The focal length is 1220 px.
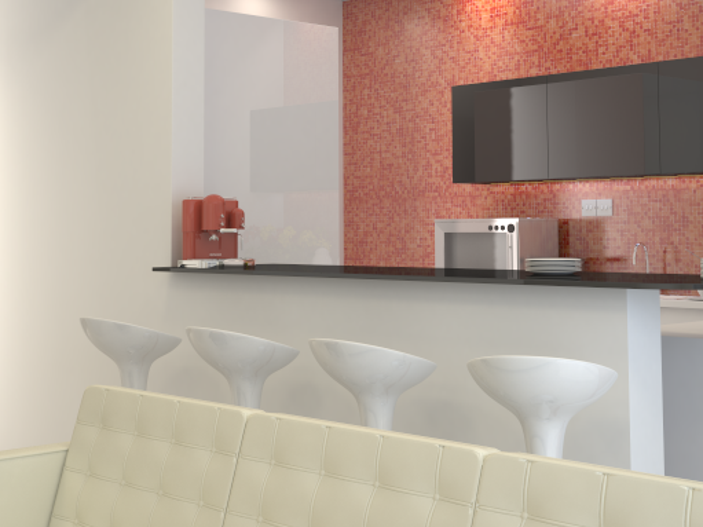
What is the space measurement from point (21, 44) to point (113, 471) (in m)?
4.04

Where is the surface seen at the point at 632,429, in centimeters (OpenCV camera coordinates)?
(90, 53, 398)

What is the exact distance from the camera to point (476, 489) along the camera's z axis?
2.56 meters

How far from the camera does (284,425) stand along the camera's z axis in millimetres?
3031

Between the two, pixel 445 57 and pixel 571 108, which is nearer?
pixel 571 108

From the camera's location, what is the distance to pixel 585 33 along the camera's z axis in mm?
7793

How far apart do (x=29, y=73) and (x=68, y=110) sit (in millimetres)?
493

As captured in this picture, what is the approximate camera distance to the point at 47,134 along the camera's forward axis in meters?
6.67

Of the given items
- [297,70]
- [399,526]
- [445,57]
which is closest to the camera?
[399,526]

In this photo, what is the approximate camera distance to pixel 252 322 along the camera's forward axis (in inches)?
212

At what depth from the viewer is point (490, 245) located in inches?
308

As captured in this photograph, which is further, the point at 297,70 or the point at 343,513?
the point at 297,70

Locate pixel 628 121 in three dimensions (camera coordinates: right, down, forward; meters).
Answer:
(1.64, -0.84, 7.17)

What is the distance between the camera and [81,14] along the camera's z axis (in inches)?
252

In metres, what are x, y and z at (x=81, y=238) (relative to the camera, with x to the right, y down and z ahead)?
(-1.41, -0.13, 6.41)

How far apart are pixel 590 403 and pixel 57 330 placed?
12.1 feet

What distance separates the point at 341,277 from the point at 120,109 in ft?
6.38

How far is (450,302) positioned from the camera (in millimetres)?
4522

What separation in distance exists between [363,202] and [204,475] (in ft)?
20.5

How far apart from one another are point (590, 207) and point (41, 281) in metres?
3.43

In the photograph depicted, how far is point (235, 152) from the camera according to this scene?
20.6 ft

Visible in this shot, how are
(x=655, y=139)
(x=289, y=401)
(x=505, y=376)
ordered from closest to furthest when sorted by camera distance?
(x=505, y=376) < (x=289, y=401) < (x=655, y=139)

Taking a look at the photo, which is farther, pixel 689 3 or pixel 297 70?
pixel 689 3
